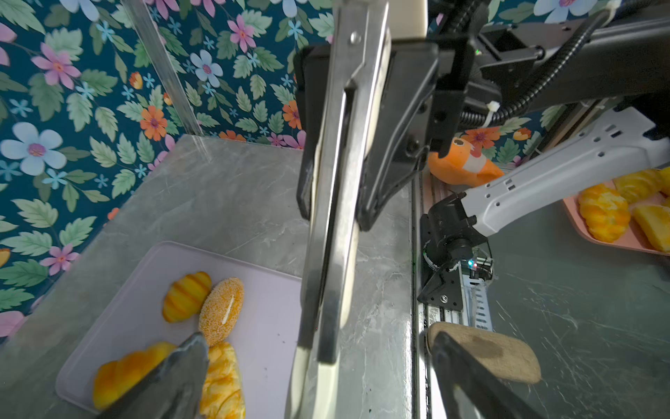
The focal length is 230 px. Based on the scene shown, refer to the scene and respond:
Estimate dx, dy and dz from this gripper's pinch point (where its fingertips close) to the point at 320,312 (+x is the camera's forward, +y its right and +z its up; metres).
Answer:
(0.001, -0.002, 0.011)

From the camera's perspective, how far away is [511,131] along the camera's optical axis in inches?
23.53

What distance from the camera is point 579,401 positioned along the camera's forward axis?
1.197 ft

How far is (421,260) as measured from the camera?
498 mm

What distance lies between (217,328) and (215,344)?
24 millimetres

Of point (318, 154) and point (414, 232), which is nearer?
point (318, 154)

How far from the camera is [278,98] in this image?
0.662 metres

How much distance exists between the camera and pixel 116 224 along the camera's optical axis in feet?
1.846

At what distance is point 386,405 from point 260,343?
0.223 metres

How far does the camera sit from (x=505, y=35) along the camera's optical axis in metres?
0.208

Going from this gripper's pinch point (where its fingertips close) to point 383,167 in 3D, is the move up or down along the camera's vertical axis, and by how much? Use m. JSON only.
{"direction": "up", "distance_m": 0.068}

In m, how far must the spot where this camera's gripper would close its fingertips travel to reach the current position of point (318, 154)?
0.073

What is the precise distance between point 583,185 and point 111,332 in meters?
0.750

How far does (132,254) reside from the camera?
51.6 cm

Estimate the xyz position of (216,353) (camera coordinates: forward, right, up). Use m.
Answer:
(0.370, -0.170, -0.211)

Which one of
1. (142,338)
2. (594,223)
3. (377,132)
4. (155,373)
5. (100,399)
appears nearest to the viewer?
(155,373)

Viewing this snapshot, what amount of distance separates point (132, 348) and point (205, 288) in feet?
0.475

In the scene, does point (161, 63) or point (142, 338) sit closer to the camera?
point (142, 338)

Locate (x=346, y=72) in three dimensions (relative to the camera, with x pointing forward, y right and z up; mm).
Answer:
(92, 9, 51)

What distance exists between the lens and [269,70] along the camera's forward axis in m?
0.609

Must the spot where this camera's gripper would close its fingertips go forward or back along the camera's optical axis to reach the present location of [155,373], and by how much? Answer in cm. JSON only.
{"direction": "back", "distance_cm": 2.3}

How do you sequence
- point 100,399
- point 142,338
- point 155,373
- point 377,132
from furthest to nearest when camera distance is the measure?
point 142,338 → point 100,399 → point 377,132 → point 155,373

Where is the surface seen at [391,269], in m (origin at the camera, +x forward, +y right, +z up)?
(0.493, 0.143, -0.115)

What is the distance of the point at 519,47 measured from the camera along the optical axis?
0.196m

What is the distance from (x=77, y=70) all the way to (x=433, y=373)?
865mm

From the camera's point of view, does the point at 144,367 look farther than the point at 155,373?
Yes

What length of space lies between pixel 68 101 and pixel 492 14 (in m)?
0.857
